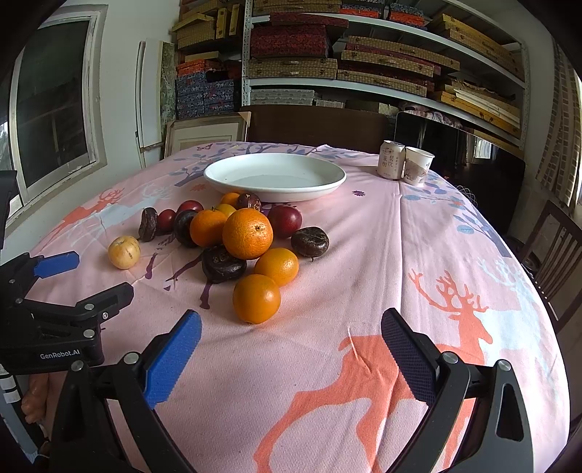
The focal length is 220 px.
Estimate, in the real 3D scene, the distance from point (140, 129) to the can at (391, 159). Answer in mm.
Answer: 1539 millimeters
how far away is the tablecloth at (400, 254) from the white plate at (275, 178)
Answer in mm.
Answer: 285 millimeters
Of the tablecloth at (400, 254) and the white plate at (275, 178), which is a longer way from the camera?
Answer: the white plate
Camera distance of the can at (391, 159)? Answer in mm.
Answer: 462 millimeters
